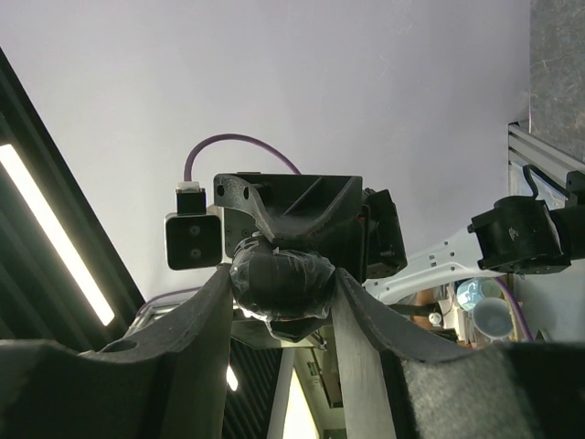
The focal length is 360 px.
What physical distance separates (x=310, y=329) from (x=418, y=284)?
1.299 feet

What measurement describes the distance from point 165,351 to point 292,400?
5238 millimetres

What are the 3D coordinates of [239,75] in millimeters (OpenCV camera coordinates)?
(-98, -274, 675)

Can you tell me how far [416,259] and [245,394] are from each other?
359.4 centimetres

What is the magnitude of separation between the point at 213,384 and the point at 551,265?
43.1 cm

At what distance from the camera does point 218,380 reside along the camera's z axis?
94 mm

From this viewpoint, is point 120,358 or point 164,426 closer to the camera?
point 120,358

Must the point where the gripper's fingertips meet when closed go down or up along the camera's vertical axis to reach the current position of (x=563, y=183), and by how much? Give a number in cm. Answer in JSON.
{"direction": "up", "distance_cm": 7.3}

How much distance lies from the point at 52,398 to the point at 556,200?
0.643 m

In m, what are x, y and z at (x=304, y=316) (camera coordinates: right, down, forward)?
(0.005, 0.037, 0.135)

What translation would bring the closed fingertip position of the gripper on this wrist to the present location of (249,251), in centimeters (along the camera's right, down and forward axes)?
(-1.3, -0.9, -1.4)

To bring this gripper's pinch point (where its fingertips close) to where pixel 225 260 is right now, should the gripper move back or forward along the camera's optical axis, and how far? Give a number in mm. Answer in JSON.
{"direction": "forward", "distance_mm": 141}

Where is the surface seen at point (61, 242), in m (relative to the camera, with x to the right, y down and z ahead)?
(-1.243, 0.122, 1.921)

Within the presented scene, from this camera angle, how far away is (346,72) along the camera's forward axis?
65.4cm

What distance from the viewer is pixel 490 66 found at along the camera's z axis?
62.2 cm

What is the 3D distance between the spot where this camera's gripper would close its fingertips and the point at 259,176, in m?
0.099

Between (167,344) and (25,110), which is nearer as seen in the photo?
(167,344)

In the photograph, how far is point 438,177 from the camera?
726 mm

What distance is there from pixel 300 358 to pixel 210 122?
5033 mm

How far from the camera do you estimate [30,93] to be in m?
0.733

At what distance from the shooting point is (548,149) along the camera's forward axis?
53.6 cm

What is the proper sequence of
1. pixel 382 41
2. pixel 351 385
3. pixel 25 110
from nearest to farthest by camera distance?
pixel 351 385 < pixel 382 41 < pixel 25 110

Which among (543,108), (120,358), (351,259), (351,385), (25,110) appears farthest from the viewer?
(25,110)

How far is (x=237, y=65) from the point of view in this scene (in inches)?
26.23

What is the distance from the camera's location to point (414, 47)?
24.49 inches

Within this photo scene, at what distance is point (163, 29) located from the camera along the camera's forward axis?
65.0cm

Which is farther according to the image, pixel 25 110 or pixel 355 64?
pixel 25 110
